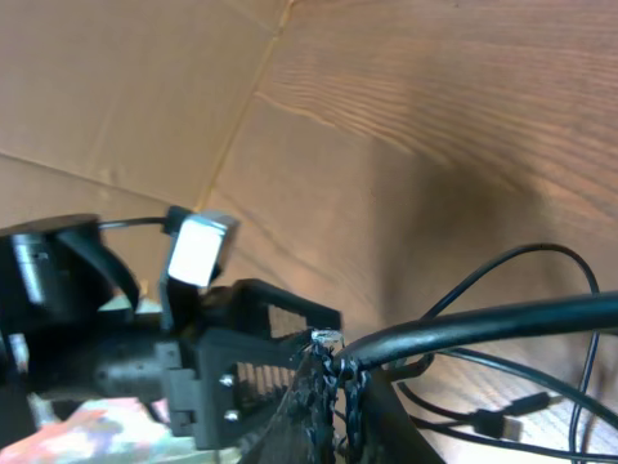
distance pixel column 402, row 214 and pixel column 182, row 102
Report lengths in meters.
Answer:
Approximately 0.499 m
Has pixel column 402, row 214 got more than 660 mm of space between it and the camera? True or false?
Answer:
False
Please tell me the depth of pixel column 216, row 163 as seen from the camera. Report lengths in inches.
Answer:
Approximately 33.8 in
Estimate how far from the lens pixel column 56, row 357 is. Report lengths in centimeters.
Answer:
Approximately 27.7 cm
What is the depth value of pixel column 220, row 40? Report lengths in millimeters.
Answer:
Approximately 758 mm
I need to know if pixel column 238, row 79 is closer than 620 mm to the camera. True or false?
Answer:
False
